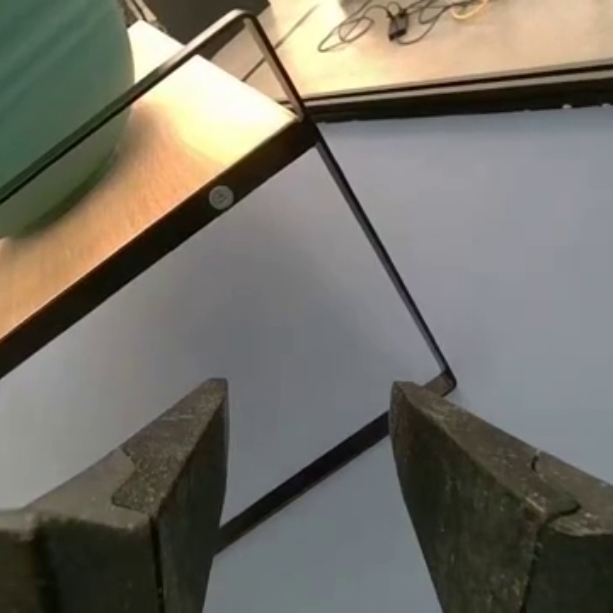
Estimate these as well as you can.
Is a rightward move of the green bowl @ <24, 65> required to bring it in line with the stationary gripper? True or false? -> true
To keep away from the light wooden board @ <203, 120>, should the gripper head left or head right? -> right
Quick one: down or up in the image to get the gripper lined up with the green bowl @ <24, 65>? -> up
